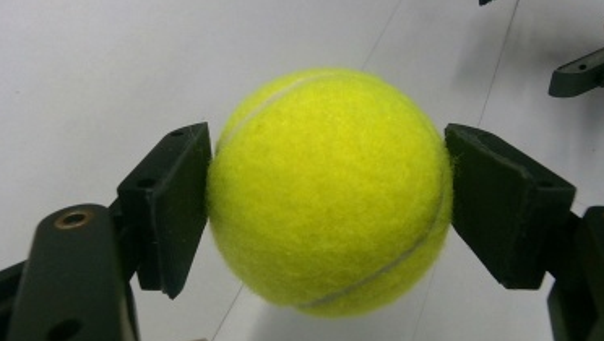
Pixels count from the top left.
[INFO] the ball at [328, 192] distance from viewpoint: 6.5 cm.
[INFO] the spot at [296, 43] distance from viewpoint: 27.0 cm.
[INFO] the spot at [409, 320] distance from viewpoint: 18.4 cm.
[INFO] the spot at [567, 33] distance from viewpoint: 30.9 cm.
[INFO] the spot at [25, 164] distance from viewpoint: 20.3 cm.
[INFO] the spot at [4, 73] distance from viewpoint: 23.0 cm.
